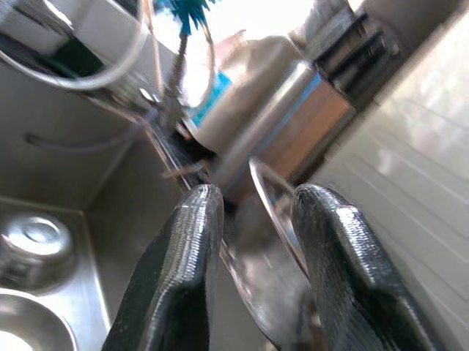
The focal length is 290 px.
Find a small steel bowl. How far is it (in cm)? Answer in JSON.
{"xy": [37, 244], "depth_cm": 41.1}
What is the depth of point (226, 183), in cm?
44.2
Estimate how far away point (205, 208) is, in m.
0.078
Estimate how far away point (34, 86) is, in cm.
40.9
